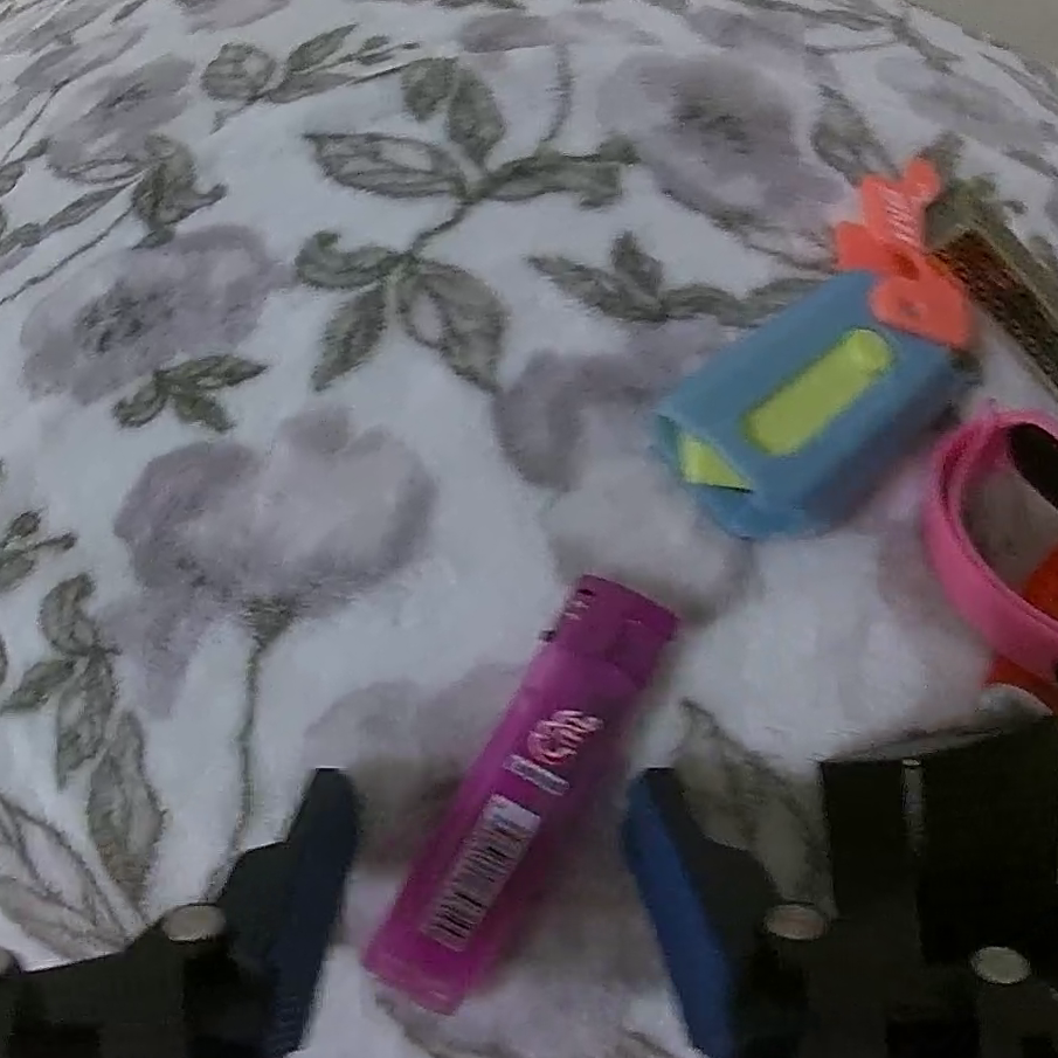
Input: Is the width of the purple lighter above 40 millimetres? (yes/no)
Output: no
Input: how far is the purple lighter seen at (x=550, y=753) from the floral blanket seen at (x=140, y=421) in real life
A rough figure will do.
Output: 117 millimetres
Input: Guess how far the floral blanket is from the lens. A rough figure will do.
Output: 148 millimetres
